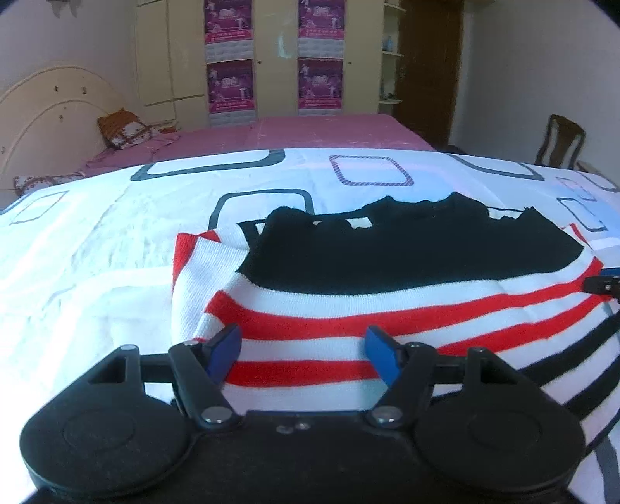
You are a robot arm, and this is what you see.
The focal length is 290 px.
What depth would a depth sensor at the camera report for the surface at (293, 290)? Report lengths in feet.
Maybe 0.6 feet.
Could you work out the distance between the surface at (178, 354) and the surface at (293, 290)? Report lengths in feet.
0.3 feet
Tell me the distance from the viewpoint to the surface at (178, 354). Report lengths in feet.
Depth: 0.3 feet.
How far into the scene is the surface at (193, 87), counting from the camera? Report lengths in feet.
Close to 5.9 feet.
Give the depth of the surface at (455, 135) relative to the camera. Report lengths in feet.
That's 8.9 feet.
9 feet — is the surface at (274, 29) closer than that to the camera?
yep
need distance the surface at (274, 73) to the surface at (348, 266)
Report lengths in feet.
It comes to 7.2 feet.
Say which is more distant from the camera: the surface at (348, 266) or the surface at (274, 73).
The surface at (274, 73) lies farther out.
